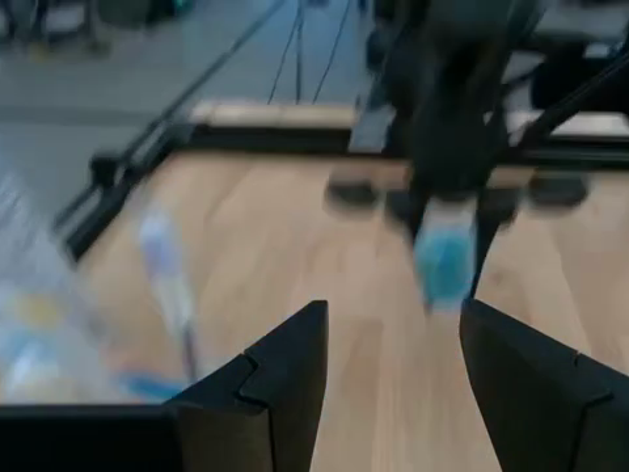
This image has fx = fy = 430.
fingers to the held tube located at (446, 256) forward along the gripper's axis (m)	0.166
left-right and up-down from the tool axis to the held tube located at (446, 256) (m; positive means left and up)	[-0.051, -0.051]
